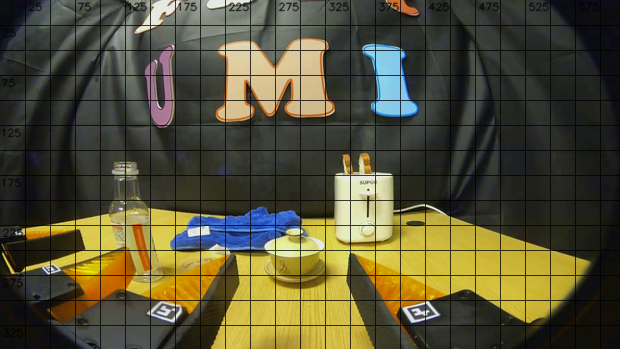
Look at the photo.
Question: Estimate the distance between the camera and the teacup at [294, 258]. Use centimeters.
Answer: 27.7

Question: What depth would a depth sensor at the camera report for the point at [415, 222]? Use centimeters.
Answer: 57.8

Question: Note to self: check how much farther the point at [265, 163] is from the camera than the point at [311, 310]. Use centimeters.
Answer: 44.4

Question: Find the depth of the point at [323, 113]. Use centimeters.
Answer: 63.9

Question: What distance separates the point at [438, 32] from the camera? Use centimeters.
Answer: 59.8

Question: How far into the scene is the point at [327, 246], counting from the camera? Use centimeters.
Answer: 45.4

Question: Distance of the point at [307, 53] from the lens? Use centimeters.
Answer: 60.5

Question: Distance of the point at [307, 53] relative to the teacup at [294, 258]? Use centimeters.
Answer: 67.1

